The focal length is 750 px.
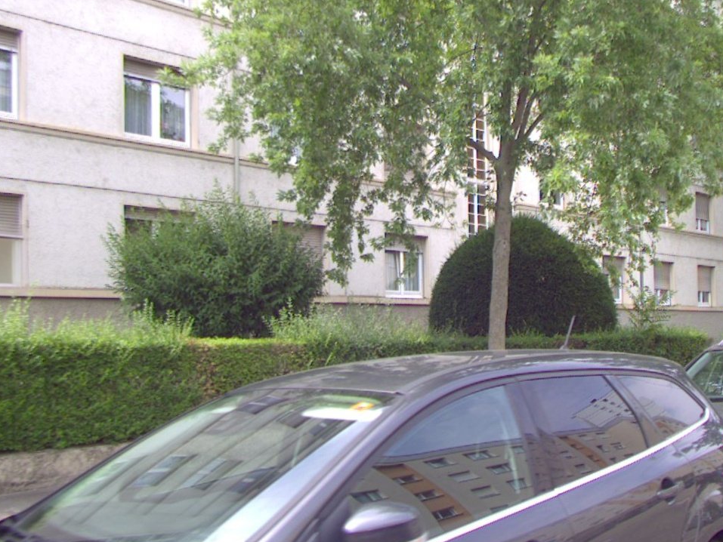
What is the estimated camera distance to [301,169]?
1152 cm

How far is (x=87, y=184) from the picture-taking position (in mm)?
15017

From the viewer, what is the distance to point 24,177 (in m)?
14.3

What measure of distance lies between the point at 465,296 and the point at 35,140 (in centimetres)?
886

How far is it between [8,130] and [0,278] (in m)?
2.64

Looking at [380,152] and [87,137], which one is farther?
[87,137]

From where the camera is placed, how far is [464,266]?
15.8 meters

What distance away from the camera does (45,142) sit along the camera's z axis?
14.6 m

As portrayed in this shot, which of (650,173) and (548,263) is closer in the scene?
(650,173)

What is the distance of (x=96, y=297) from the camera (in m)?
14.9

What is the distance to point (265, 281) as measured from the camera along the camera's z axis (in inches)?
442

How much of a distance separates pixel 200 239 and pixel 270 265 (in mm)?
1099

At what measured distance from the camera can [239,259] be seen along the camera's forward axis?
435 inches

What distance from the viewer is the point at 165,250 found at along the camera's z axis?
1141cm

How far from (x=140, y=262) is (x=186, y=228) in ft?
3.05

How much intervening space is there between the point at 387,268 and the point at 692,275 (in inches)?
640

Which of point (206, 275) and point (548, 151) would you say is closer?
point (548, 151)

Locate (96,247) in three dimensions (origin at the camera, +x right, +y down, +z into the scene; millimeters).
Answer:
(-5279, -428, 15062)

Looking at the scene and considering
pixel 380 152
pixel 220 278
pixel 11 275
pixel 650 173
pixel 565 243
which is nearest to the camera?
pixel 650 173

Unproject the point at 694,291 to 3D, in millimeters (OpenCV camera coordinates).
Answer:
(13696, 798, 30593)

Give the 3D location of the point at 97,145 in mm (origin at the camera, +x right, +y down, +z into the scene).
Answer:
(-5255, -2391, 15185)

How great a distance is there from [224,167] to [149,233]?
18.4ft

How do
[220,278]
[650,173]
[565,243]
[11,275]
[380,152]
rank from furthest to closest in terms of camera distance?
[565,243] > [11,275] > [220,278] > [380,152] > [650,173]
